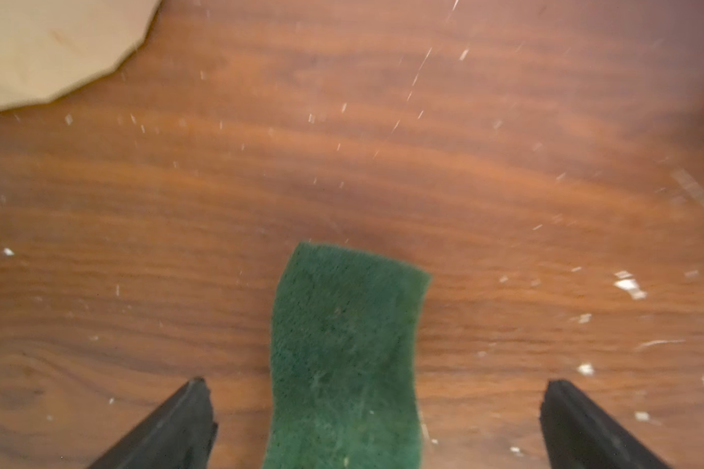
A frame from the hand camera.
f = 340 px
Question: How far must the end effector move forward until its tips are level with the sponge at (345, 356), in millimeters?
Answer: 41

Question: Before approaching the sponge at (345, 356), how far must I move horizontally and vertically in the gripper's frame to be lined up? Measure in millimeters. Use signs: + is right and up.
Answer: (-12, -41)

